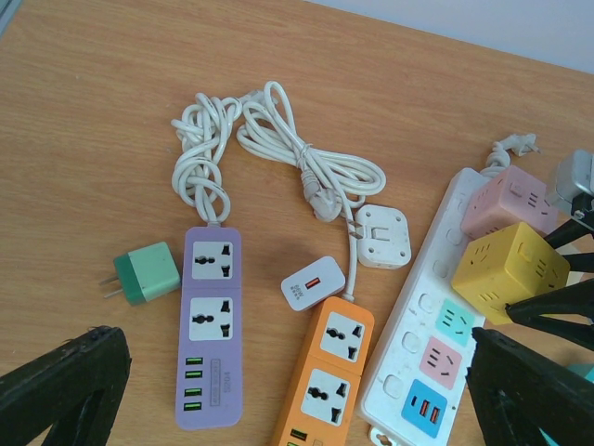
After trading the spots of the green charger near x=147, y=273 and the white square adapter near x=316, y=282, which way would the white square adapter near x=316, y=282 have moved in the picture, left or right? Answer: left
An arm moving in from the image's right side grabs the first object it reaches horizontally. Which is it, the white square adapter near x=316, y=282 or the green charger near x=147, y=273? Answer: the white square adapter
